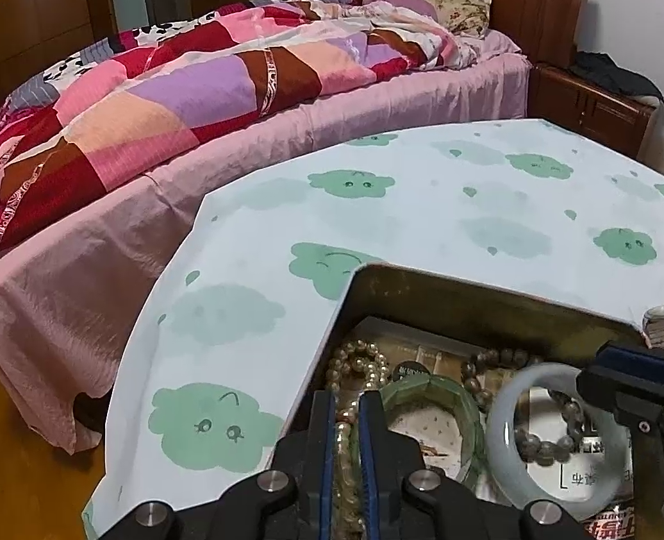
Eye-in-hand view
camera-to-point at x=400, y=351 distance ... 7.5 inches
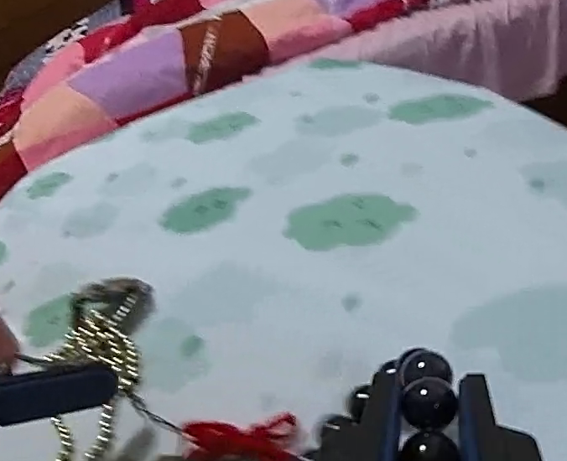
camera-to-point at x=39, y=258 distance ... 14.5 inches
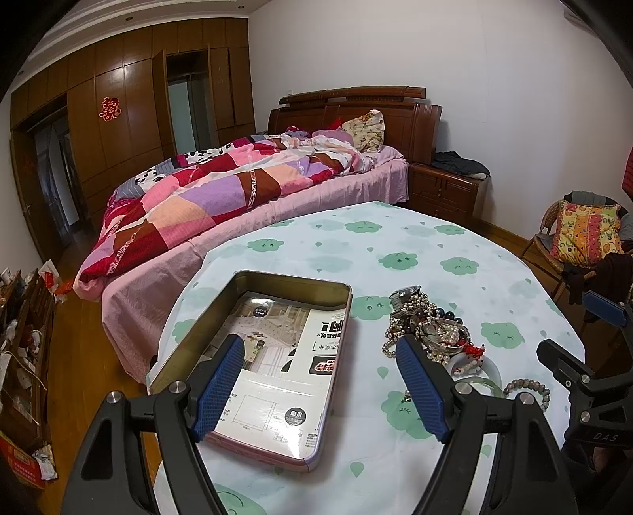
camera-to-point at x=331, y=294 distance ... 11.4 inches
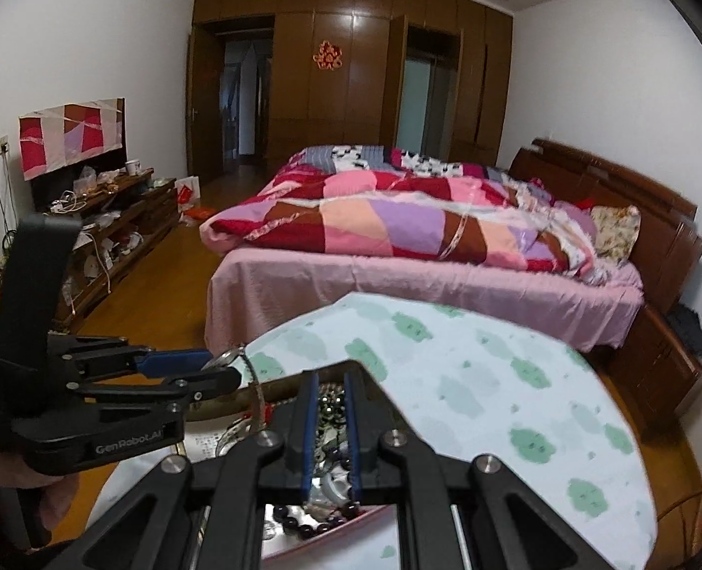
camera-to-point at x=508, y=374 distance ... 14.3 inches
